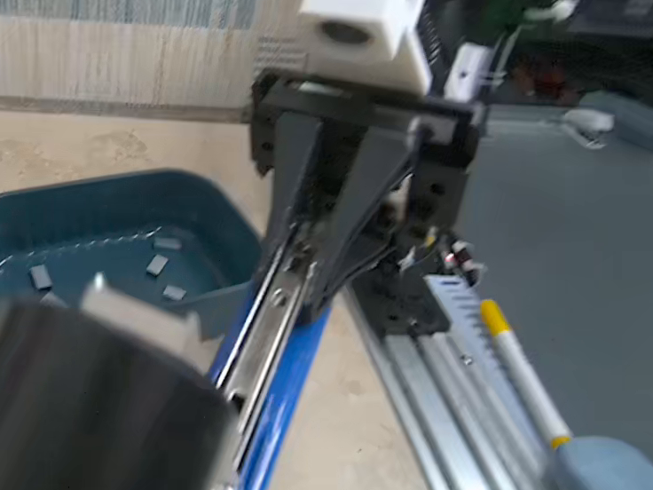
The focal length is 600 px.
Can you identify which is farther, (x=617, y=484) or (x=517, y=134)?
(x=517, y=134)

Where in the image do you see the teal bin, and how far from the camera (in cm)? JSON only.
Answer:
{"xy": [24, 223], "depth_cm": 49.2}

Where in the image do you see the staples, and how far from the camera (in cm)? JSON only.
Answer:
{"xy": [157, 264], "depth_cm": 55.4}

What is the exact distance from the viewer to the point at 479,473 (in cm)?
51.1

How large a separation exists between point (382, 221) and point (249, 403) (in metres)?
0.120

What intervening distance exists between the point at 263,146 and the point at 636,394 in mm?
439

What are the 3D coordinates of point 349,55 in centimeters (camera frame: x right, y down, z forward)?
(0.7, -7.0, 24.7)

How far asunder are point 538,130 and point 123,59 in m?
0.595

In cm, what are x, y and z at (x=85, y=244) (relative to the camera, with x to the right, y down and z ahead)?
(-22.9, 0.1, 54.4)

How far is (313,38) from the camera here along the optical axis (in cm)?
24.1

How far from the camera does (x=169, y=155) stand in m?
0.713

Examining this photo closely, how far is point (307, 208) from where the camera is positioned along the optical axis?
27.7cm

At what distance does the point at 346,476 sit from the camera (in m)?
0.465

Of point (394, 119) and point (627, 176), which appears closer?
point (394, 119)

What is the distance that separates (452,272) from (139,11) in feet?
1.525

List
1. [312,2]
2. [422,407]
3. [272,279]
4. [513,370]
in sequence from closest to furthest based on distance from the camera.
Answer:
[312,2] < [272,279] < [422,407] < [513,370]

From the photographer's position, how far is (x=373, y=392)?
533 millimetres

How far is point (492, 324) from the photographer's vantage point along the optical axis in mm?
621

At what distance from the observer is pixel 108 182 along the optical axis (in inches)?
20.82
